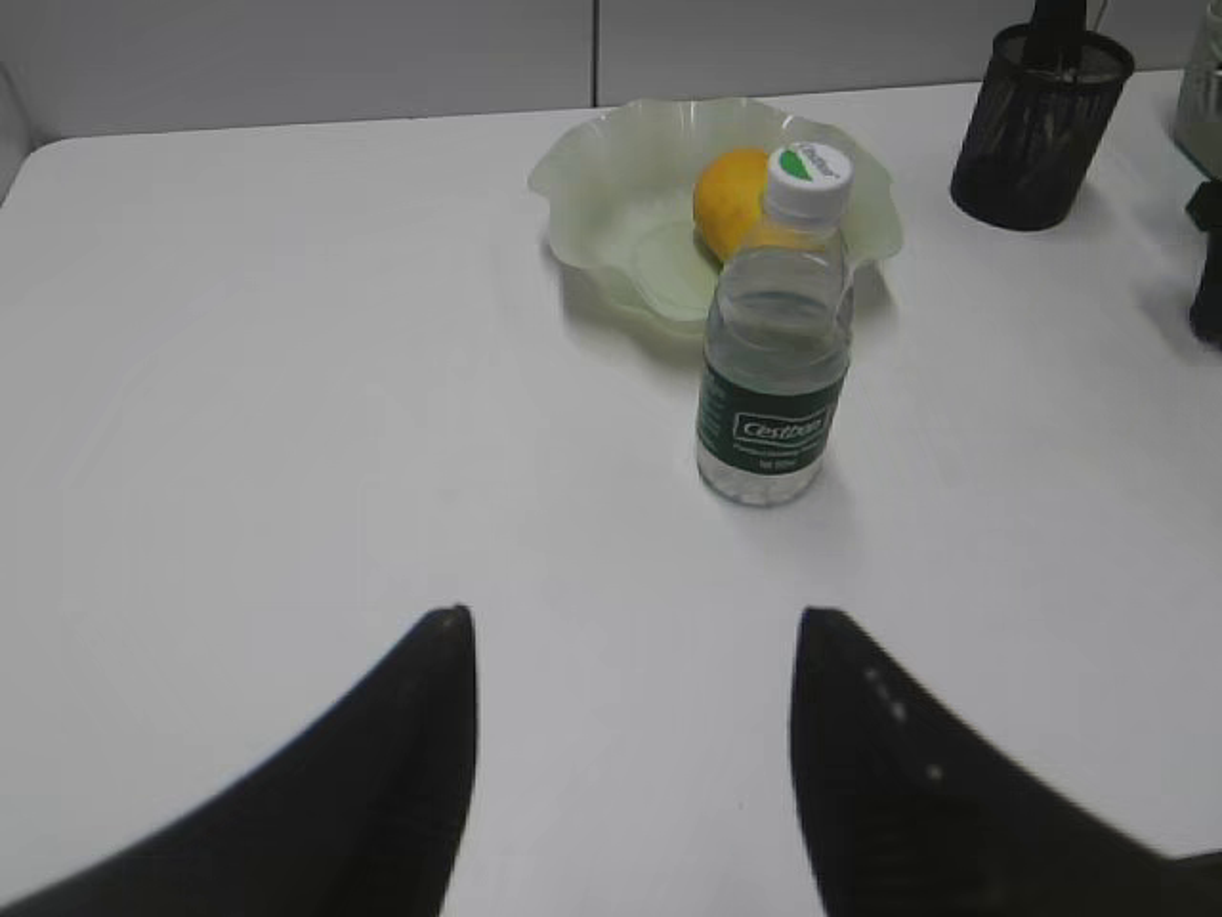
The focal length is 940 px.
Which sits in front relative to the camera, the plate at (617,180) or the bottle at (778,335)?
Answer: the bottle
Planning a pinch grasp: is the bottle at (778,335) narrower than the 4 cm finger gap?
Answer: no
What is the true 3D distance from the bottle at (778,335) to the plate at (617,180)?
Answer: 25.8 cm
